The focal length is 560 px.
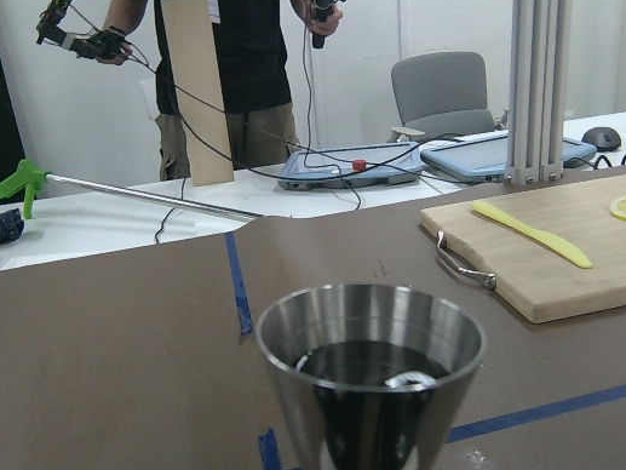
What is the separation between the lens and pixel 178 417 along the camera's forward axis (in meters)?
0.374

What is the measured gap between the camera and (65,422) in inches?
15.07

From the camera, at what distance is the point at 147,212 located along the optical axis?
44.00 inches

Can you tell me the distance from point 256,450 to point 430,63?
2162 millimetres

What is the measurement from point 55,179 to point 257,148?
61.7 centimetres

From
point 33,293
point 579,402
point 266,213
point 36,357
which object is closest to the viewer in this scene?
point 579,402

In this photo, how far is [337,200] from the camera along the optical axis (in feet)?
3.490

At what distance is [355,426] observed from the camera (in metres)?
0.173

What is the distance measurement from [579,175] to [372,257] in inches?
13.40

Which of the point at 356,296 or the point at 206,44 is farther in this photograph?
the point at 206,44

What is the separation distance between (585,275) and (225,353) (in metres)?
0.295

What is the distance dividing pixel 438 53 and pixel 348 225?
73.65 inches

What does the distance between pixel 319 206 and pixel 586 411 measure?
29.18 inches

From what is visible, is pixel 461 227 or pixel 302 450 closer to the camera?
pixel 302 450

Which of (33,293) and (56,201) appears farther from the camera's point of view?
(56,201)

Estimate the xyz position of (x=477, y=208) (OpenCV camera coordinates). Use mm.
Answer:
(177, -28, 605)

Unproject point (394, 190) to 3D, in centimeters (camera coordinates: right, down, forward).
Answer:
(15.7, -8.5, 108.4)

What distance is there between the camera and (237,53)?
1.500 m

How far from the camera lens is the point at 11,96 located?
227.3cm

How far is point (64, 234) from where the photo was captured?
1047 millimetres

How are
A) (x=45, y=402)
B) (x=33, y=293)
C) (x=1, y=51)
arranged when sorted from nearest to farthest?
(x=45, y=402) < (x=33, y=293) < (x=1, y=51)

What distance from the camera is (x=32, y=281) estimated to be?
0.603 metres

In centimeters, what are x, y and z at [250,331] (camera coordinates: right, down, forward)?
(-5.1, 7.9, 46.3)
